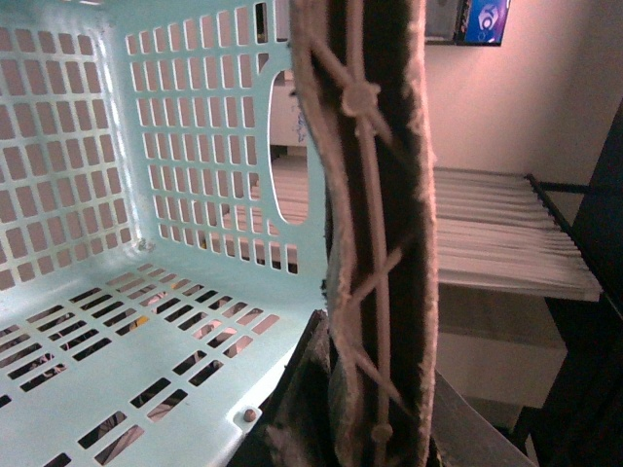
### How far is the point at (139, 424) from the point at (150, 98)? (Unit: inches) Reply in plain English.
The estimated distance from the point at (150, 98) to the point at (139, 424) is 9.4 in.

### As seen in the photo, which lies farther from the camera: the point at (252, 158) or the point at (139, 424)? Reply in plain English.
Of the pair the point at (252, 158) and the point at (139, 424), the one farther out is the point at (252, 158).

### If I'm looking through this camera, how far away is the point at (69, 327)? (Unit: inches) Reply in plain English.
Seen from the camera, the point at (69, 327) lies at a depth of 11.1 in.

### What's the camera depth reading for the point at (150, 98)? (Unit: inches) Reply in plain English.
The camera sees the point at (150, 98) at a depth of 12.2 in.

